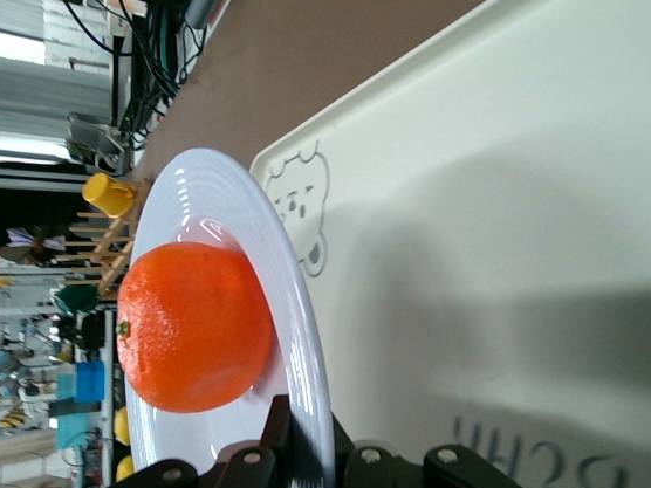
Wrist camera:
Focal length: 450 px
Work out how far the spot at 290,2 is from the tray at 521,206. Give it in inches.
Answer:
11.9 inches
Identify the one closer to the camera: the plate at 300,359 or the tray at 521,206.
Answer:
The plate
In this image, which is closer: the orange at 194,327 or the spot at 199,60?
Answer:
The orange at 194,327
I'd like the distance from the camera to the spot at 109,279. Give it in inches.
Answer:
39.5 inches
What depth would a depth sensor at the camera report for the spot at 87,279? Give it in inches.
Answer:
40.5 inches
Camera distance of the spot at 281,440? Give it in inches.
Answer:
5.0 inches
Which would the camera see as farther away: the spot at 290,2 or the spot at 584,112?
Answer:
The spot at 290,2
